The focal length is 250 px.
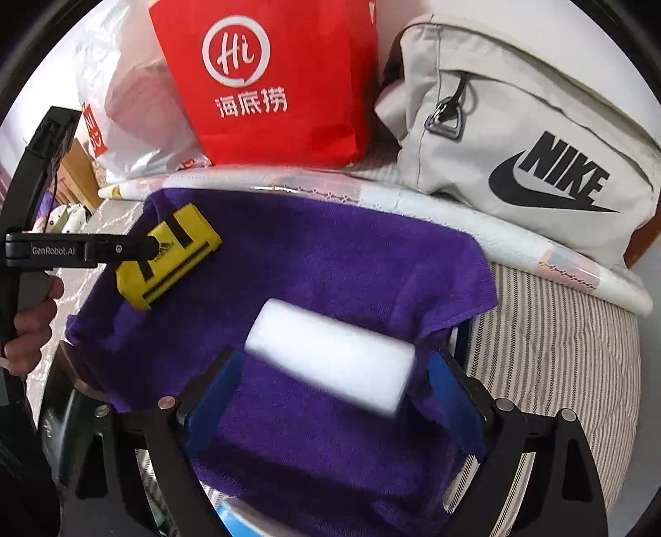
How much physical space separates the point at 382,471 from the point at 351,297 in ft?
0.394

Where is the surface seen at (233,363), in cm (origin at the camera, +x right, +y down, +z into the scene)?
(-4.3, 3.4, 9.6)

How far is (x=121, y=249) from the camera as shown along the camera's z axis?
0.125 metres

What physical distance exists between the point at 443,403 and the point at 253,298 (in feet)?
0.502

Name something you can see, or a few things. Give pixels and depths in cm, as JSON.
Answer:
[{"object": "grey bag", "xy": [524, 124], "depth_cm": 12.6}]

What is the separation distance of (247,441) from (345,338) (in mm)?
104

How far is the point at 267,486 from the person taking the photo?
4.61 inches

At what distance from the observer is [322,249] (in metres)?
0.199

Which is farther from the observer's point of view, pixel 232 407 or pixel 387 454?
pixel 232 407

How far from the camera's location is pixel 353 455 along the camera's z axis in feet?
0.416

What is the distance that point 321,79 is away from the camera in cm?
17.5

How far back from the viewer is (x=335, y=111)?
0.665ft

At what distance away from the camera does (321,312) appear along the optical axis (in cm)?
17.9

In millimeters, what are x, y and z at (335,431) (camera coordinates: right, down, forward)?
(0, 92, 136)

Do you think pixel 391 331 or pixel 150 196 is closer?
pixel 391 331

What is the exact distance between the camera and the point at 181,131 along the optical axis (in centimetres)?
26.8

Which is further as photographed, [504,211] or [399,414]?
[504,211]

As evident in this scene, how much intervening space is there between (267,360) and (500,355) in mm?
162
